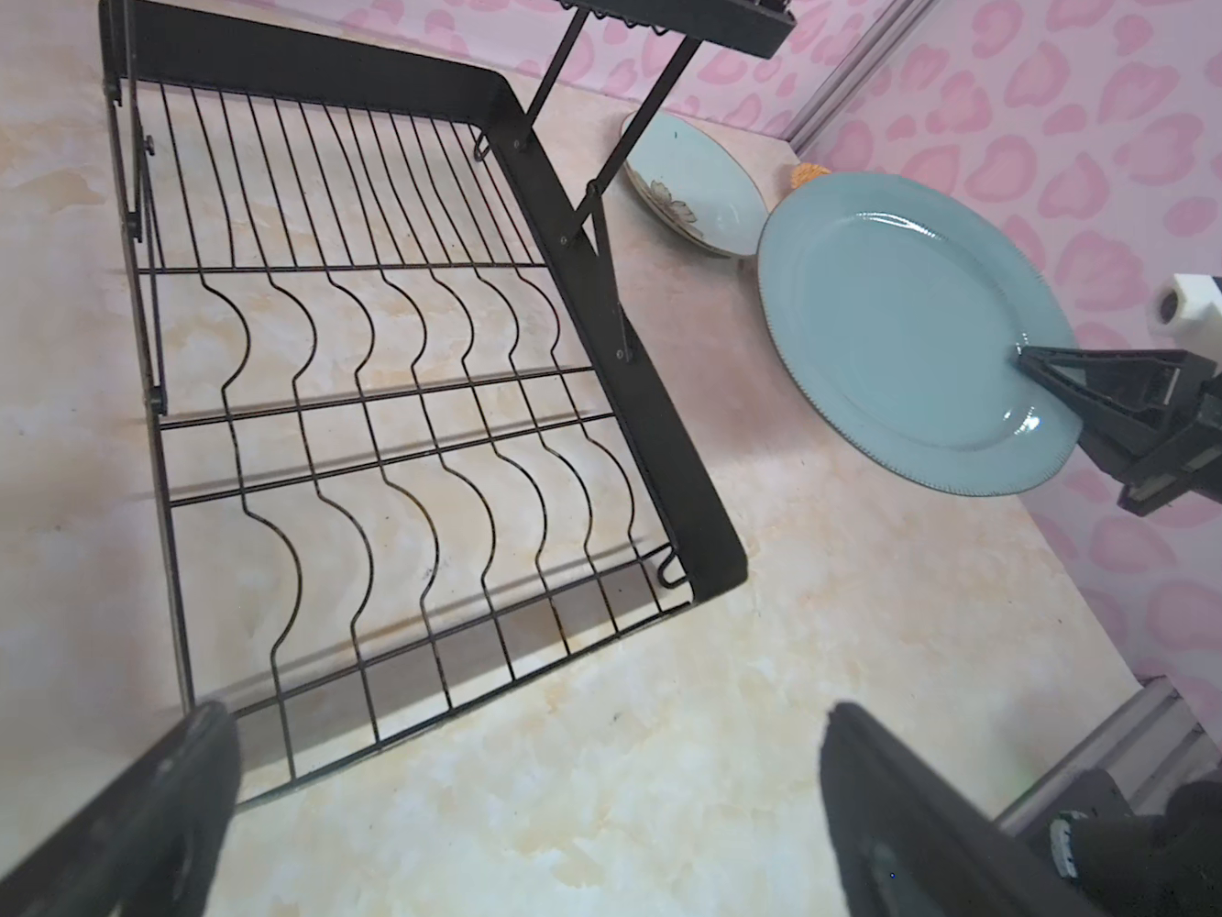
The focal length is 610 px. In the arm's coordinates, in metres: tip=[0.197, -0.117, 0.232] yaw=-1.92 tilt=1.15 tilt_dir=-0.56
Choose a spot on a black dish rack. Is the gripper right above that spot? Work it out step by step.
Black dish rack: pixel (439, 503)
Going straight down, the gripper lands at: (286, 829)
Offset right in the image ≈ 0.054 m
Offset up in the image ≈ 0.149 m
Image right, in the arm's axes = (cos(yaw), sin(yaw)) = (cos(-1.92), sin(-1.92)) = (-0.342, -0.940)
Image up, in the arm's axes = (-sin(yaw), cos(yaw)) = (0.940, -0.342)
Move = offset right × image right + offset up × image up = 0.054 × (-0.342, -0.940) + 0.149 × (0.940, -0.342) = (0.122, -0.102) m
Target = tip + move = (0.197, -0.117) + (0.122, -0.102) = (0.319, -0.219) m
Length of the move = √(0.122² + (-0.102)²) = 0.159 m
Lined up (within 0.02 m)? 0.159 ≥ 0.02, so no
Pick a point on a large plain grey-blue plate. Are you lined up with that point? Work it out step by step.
Large plain grey-blue plate: pixel (904, 297)
Going straight down, the gripper lands at: (286, 829)
Offset right in the image ≈ 0.315 m
Offset up in the image ≈ 0.269 m
Image right, in the arm's axes = (cos(yaw), sin(yaw)) = (cos(-1.92), sin(-1.92)) = (-0.342, -0.940)
Image up, in the arm's axes = (-sin(yaw), cos(yaw)) = (0.940, -0.342)
Move = offset right × image right + offset up × image up = 0.315 × (-0.342, -0.940) + 0.269 × (0.940, -0.342) = (0.145, -0.388) m
Target = tip + move = (0.197, -0.117) + (0.145, -0.388) = (0.342, -0.505) m
Length of the move = √(0.145² + (-0.388)²) = 0.414 m
Lined up (within 0.02 m)? 0.414 ≥ 0.02, so no
